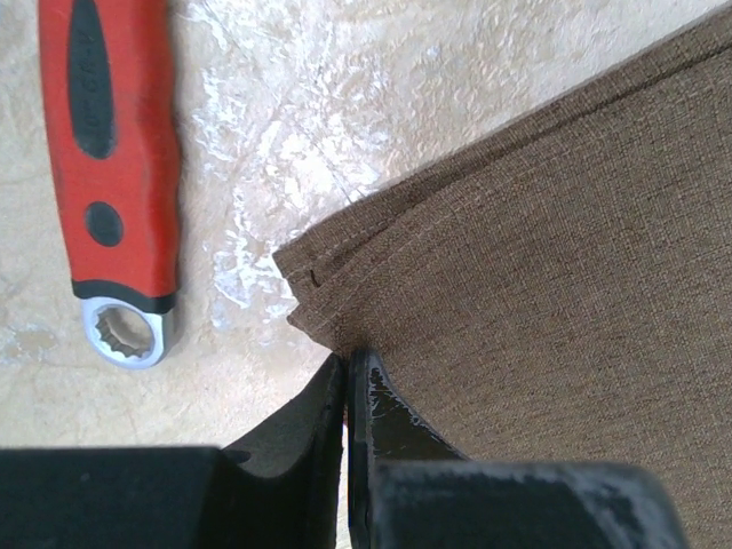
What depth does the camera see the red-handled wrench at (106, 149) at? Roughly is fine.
5 inches.
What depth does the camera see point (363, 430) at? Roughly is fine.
3 inches.
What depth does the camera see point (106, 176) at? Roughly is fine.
6 inches.
